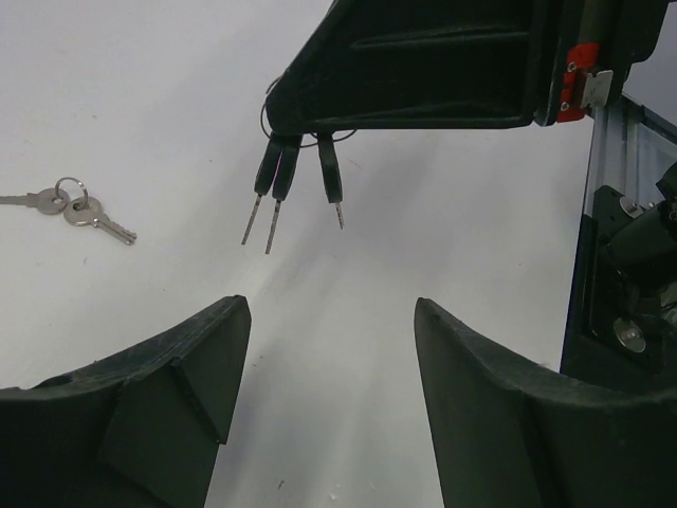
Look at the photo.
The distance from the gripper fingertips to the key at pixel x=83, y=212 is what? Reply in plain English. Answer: Right now, the key at pixel x=83, y=212 is 184mm from the gripper tips.
